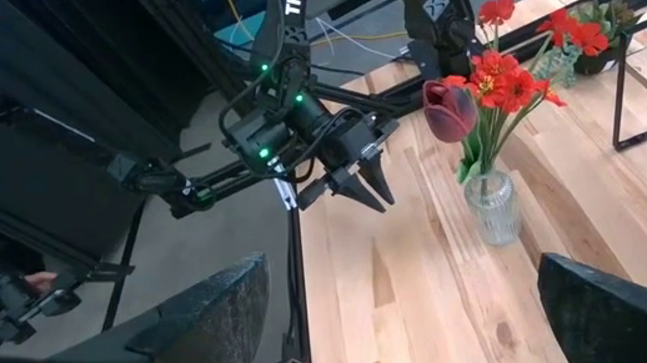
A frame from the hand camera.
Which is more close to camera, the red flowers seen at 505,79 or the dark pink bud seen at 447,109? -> dark pink bud
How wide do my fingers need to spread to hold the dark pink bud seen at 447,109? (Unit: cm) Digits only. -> 3.6
